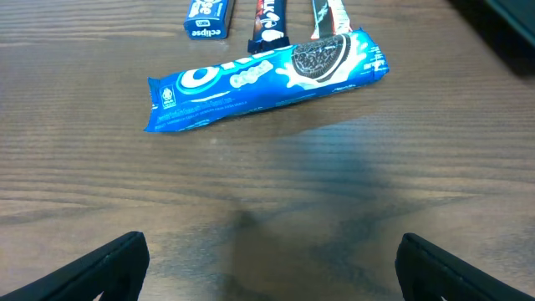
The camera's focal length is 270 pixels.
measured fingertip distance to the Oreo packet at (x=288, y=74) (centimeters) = 13.2
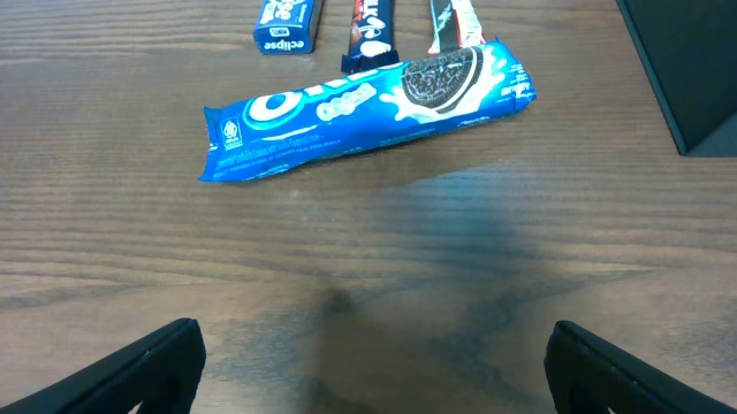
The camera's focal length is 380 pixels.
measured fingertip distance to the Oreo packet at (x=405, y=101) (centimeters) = 13.3
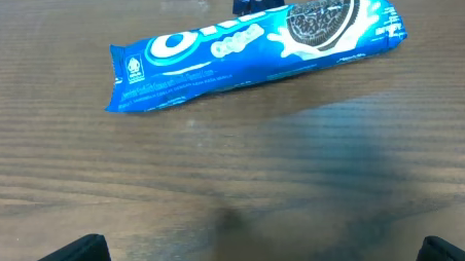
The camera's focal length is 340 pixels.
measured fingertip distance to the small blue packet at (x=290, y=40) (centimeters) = 13.3
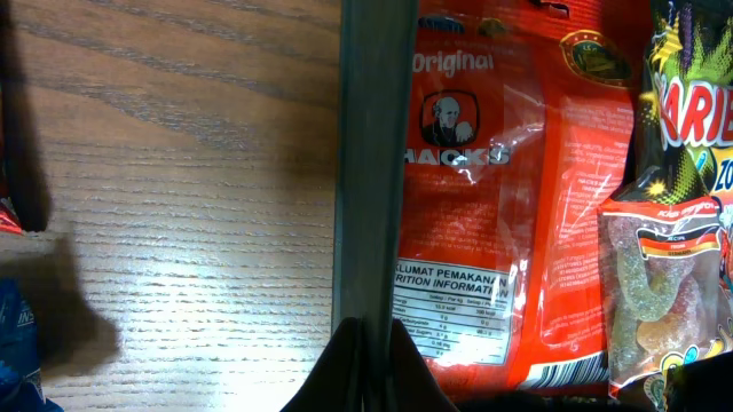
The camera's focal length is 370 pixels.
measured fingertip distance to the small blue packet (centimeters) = 10.8
